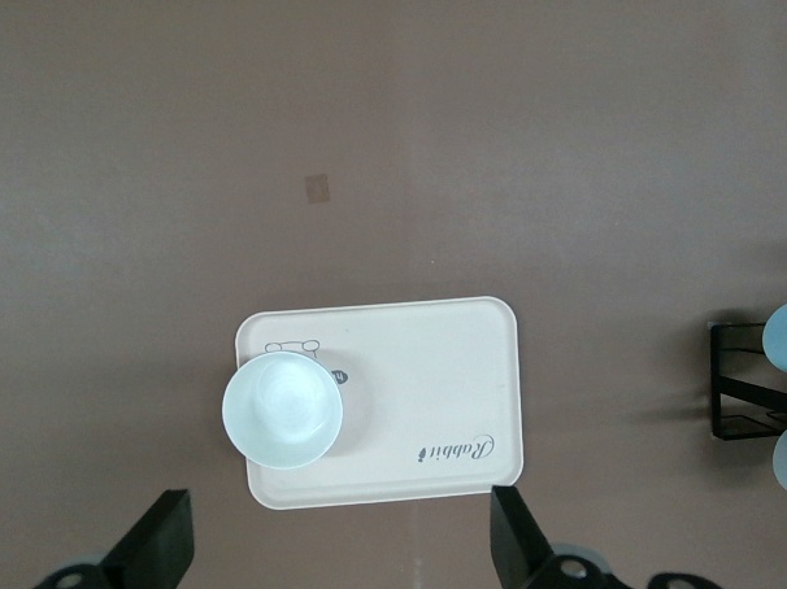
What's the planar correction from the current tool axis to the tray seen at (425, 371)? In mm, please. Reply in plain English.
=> Aligning the claw with the tray seen at (425, 371) in the end effector's frame takes 65 millimeters to the right and 44 millimeters down.
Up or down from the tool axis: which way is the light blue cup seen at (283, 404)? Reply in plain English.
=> In gripper coordinates, the vertical direction toward the light blue cup seen at (283, 404) is down.
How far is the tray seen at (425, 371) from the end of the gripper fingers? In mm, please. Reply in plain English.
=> The separation between the fingertips and the tray seen at (425, 371) measures 399 millimeters.
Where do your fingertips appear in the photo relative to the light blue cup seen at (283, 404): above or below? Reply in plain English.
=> In the photo, the fingertips are below the light blue cup seen at (283, 404).
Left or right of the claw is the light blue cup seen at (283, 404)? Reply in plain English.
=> To line up with the light blue cup seen at (283, 404), the gripper must shift left.
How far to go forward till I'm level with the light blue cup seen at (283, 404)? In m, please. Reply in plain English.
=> Depth-wise, along the approach, the light blue cup seen at (283, 404) lies in front of the fingers by 0.372 meters.
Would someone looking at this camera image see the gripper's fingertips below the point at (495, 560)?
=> No.
